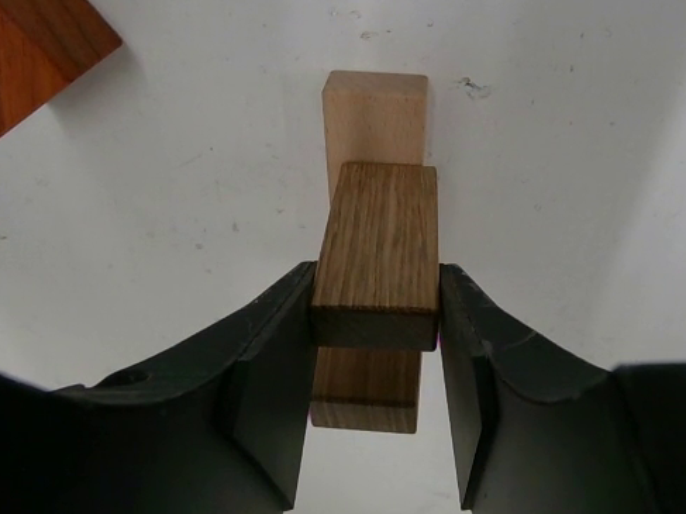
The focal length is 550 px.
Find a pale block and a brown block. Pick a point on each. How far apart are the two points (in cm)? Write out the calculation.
Pale block: pixel (375, 114), depth ≈ 16.0 cm
Brown block: pixel (376, 252), depth ≈ 13.9 cm
Difference across the image ≈ 3.9 cm
Depth difference = 16.0 - 13.9 = 2.1 cm
Total distance = √(difference across the image² + depth difference²) = √(3.9² + 2.1²) = 4.4 cm
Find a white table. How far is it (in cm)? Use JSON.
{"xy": [619, 79], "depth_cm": 16.1}
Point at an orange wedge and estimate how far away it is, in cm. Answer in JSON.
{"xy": [17, 16], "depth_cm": 13.8}
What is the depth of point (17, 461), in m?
0.037
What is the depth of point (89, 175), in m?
0.201
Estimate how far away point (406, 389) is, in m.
0.147
